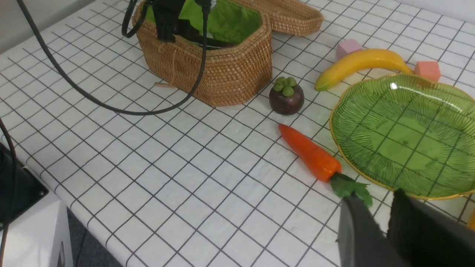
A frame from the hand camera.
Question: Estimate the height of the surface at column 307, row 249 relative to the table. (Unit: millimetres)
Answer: approx. 0 mm

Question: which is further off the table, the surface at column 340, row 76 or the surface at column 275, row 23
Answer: the surface at column 275, row 23

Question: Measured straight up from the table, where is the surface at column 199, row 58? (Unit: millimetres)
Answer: approx. 114 mm

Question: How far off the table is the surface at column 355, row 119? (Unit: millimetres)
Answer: approx. 0 mm

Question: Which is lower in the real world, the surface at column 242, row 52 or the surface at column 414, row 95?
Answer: the surface at column 414, row 95

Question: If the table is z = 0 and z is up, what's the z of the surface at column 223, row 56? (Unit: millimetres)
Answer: approx. 116 mm

